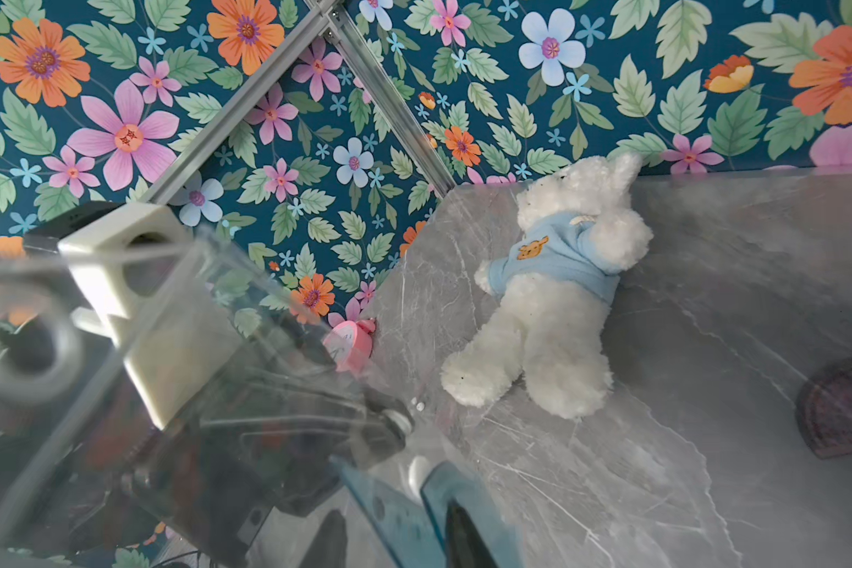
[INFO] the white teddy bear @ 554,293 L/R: right
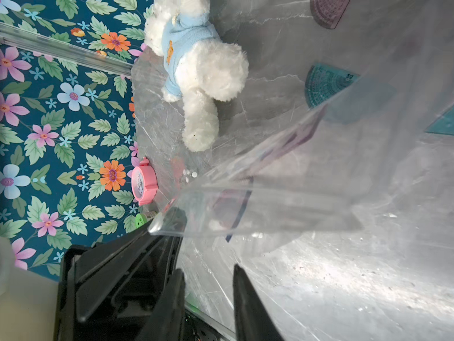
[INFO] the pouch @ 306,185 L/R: right
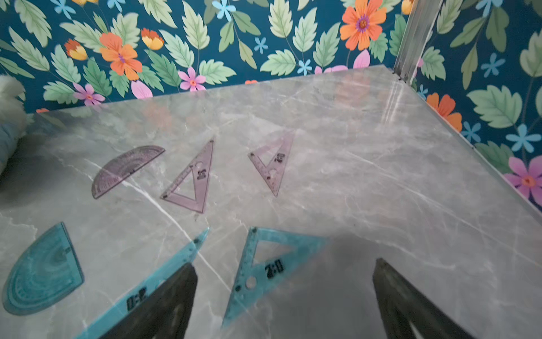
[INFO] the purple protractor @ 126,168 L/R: left
